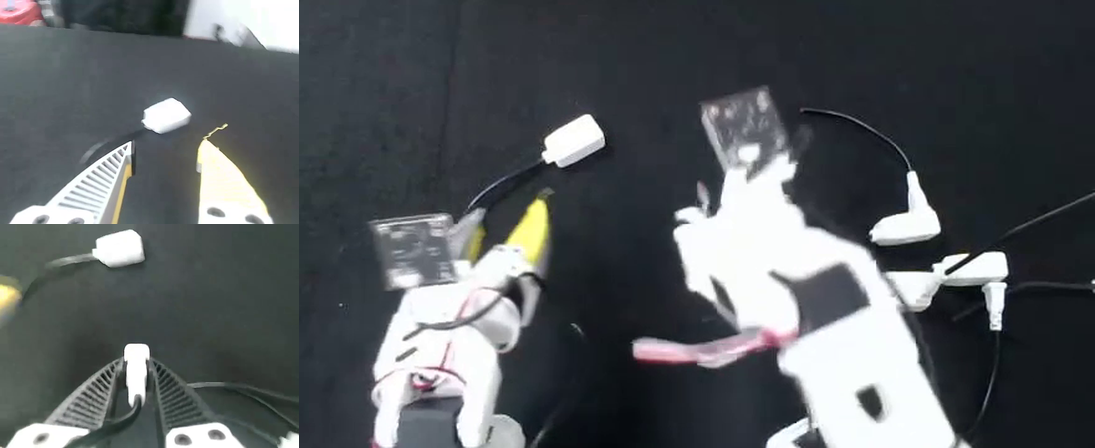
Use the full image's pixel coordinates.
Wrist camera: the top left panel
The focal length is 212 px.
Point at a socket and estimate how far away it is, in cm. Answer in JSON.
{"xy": [166, 115], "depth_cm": 28.1}
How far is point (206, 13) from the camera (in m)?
1.643
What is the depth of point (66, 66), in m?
0.352
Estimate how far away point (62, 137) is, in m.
0.262
